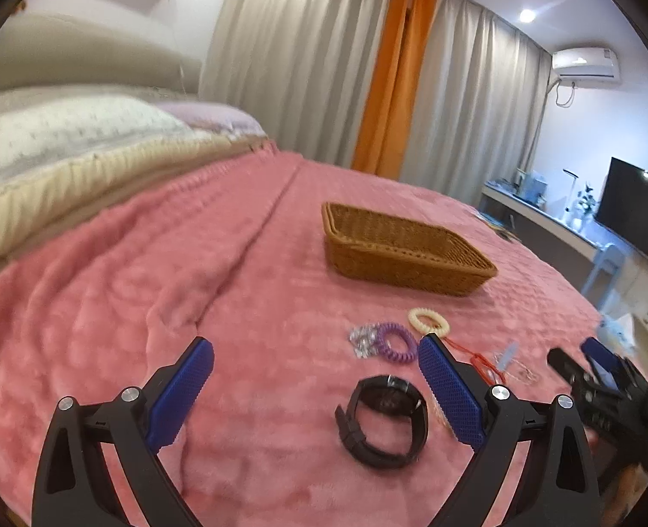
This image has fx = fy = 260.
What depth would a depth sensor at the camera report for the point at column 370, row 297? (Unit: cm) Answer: Approx. 33.1 cm.
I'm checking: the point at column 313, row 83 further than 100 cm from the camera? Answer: Yes.
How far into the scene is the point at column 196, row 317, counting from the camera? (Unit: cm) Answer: Approx. 21.7 cm.
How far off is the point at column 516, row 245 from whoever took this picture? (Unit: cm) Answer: Approx. 90.9 cm.
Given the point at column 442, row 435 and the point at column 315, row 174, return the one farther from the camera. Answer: The point at column 315, row 174.
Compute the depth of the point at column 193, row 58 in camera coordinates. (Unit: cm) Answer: Approx. 112.5 cm.
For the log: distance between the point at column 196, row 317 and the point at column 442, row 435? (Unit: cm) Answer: Approx. 23.7 cm.
